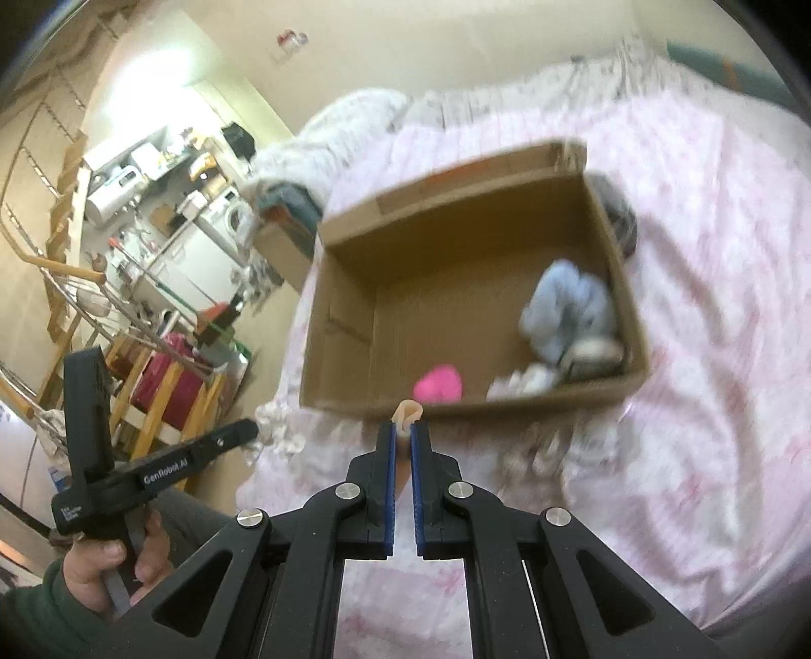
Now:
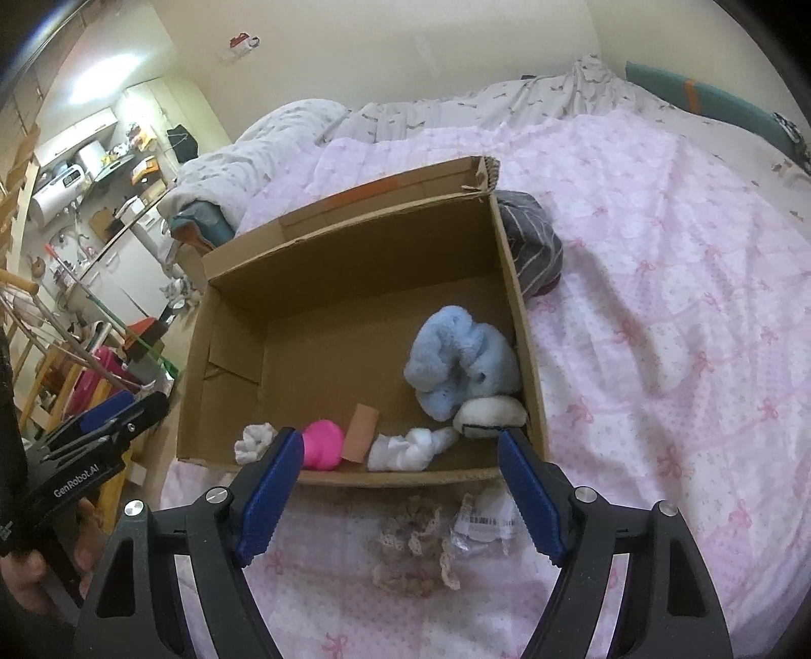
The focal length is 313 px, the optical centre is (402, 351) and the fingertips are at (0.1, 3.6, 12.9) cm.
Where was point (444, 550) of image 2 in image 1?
[563, 468]
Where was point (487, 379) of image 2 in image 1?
[594, 324]
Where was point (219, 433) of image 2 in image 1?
[339, 383]
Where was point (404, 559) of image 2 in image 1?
[527, 480]
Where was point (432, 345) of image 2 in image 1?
[550, 295]
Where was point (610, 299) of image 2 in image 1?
[678, 265]
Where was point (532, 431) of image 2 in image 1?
[633, 363]
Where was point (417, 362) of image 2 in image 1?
[537, 311]
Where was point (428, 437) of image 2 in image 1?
[543, 374]
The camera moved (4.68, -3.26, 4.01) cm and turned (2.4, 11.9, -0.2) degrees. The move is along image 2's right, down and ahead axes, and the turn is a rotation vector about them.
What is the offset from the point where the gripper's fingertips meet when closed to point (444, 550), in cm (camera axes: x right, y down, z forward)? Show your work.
Match in image 1: (563, 468)
Lens distortion: too large to triangulate
Depth ≈ 16.4 cm
Right of the camera ≈ 2.6 cm
Down from the camera ≈ 12.3 cm
Offset = (right, down, depth) - fingertips = (2.6, 12.3, 16.4) - (0.1, 3.6, 12.9) = (2.5, 8.7, 3.5) cm
Is that point where the fingertips would close? no
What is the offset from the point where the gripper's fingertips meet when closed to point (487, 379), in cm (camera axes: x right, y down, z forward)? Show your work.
Match in image 1: (594, 324)
Lens distortion: too large to triangulate
Depth ≈ 19.4 cm
Right of the camera = (x - centre x) · depth / focal length = (487 - 402) · 19.4 / 313 = 5.3 cm
Down from the camera = (y - centre y) · depth / focal length = (379 - 351) · 19.4 / 313 = 1.7 cm
Offset = (right, down, depth) - fingertips = (5.3, 1.7, 19.4) - (0.1, 3.6, 12.9) = (5.2, -1.9, 6.5) cm
Is that point where the fingertips would close? no
